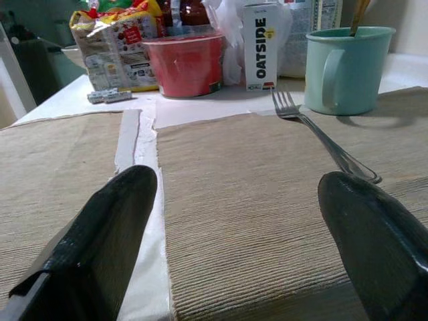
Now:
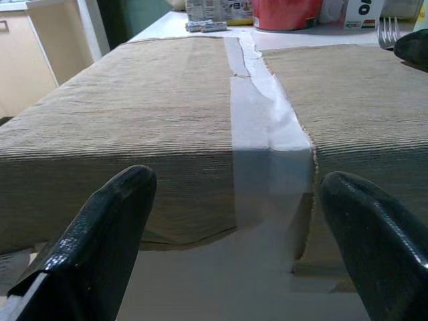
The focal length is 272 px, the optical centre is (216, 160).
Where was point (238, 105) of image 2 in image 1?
hidden
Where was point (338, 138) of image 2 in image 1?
[207, 289]
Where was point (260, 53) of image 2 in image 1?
[156, 133]
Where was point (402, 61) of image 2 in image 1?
[295, 135]
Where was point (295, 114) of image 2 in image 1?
[166, 242]
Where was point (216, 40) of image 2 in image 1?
[114, 116]
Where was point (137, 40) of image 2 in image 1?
[23, 122]
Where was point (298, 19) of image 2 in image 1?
[201, 85]
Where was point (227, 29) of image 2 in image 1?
[133, 97]
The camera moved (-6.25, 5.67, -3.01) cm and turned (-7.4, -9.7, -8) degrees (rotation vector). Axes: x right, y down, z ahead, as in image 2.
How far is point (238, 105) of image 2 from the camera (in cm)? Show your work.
Match in image 1: hidden, so can't triangulate
Depth ≈ 21.0 cm
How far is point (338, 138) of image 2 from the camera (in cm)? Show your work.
Match in image 1: (207, 289)
Lens distortion: small
With the camera's turn undone = (207, 289) rotated by (7.4, 9.7, 8) degrees = (238, 249)
Shift in y = 249 - 138 = 111 px
Pixels from centre = 249 - 160 = 89 px
Depth = (focal length · move down - pixels from centre · move ahead) / shift = (272 · 5.67 - 89 · (-3.01)) / 111 = (1542.24 - (-267.89)) / 111 = 1810.13 / 111 = 16.3 cm
